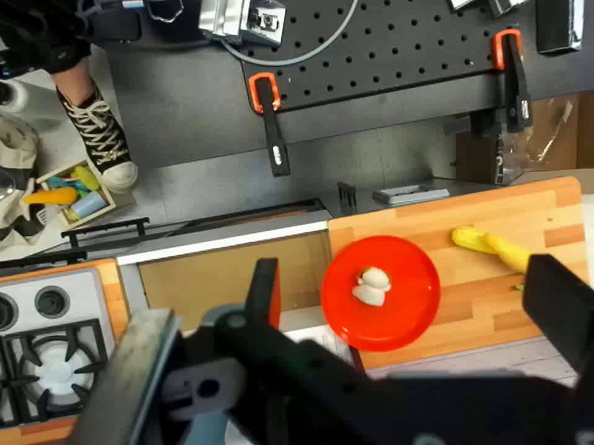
Please compute the straight-line distance between the orange plate @ 408,312 and pixel 447,340. [cm] Answer in JSON. Answer: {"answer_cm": 8.6}
Give the 3D distance separating pixel 30,336 and pixel 490,165. [cm] Answer in JSON. Answer: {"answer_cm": 93.2}
the camera and the orange plate @ 408,312 less than 200 centimetres apart? Answer in JSON. Answer: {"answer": true}
hey which is further back, pixel 490,165 or pixel 447,340
Answer in JSON. Answer: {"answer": "pixel 490,165"}
